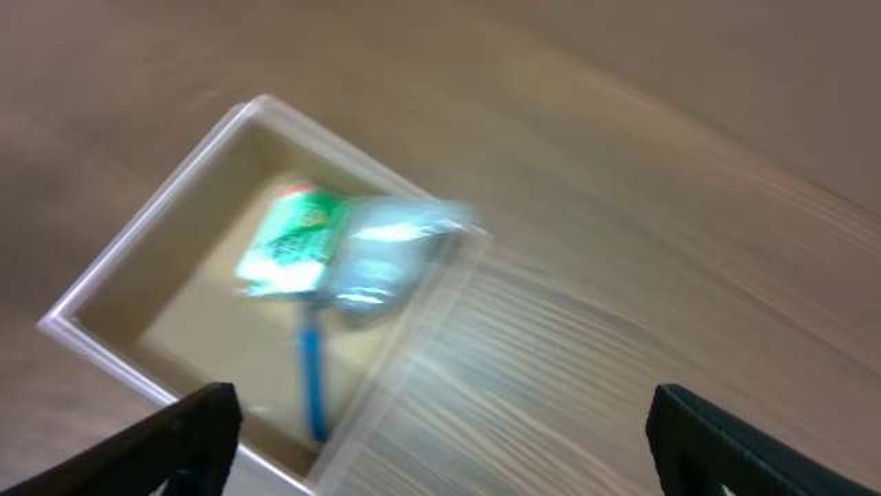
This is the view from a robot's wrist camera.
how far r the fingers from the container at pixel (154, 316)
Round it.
about 34 cm
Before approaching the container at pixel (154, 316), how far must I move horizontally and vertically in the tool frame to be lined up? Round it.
23 cm to the left / 13 cm down
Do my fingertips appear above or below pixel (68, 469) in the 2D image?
above
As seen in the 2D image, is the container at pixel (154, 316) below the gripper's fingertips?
no
